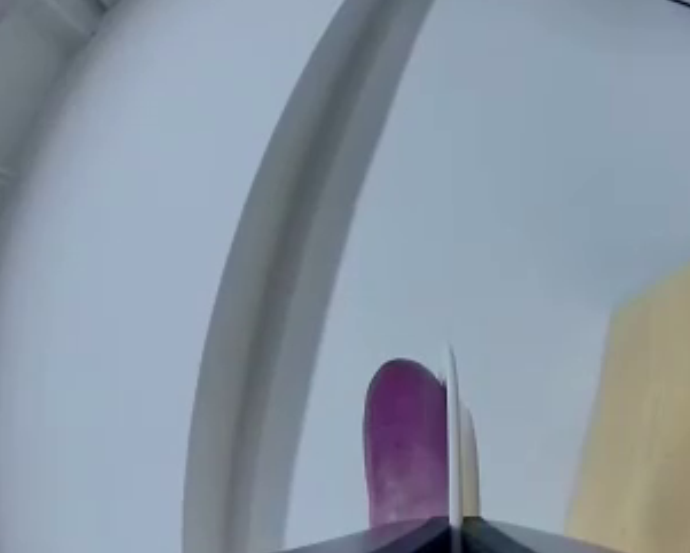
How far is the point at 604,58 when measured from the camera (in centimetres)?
74.0

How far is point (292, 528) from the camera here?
689 mm

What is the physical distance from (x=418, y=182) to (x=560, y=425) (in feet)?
2.06

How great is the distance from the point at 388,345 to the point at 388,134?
1.738 feet

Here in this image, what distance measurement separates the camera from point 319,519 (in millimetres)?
671

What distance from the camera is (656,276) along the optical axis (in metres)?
0.54

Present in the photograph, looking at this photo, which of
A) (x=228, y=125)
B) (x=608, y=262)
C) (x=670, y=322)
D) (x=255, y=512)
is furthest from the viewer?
(x=228, y=125)

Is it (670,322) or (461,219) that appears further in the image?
(461,219)

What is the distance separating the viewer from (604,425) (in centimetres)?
44.3

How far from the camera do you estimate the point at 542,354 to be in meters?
0.59

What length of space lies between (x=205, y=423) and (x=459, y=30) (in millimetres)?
1207

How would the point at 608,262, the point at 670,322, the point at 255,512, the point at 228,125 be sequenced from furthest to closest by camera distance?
1. the point at 228,125
2. the point at 255,512
3. the point at 608,262
4. the point at 670,322

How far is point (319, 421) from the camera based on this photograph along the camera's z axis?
731 millimetres

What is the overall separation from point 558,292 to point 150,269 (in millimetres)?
906

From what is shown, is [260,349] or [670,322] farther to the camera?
[260,349]

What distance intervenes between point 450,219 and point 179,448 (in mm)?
748

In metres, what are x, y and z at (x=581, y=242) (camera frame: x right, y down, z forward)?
(0.492, -0.095, 0.629)

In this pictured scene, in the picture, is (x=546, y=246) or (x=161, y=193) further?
(x=161, y=193)

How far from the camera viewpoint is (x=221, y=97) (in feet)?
2.95

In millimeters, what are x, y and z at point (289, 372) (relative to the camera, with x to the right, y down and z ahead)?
(-131, 214, 789)

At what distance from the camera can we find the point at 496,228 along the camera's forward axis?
0.71 metres

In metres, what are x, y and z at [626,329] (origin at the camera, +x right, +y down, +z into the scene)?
(0.483, 0.074, 0.461)
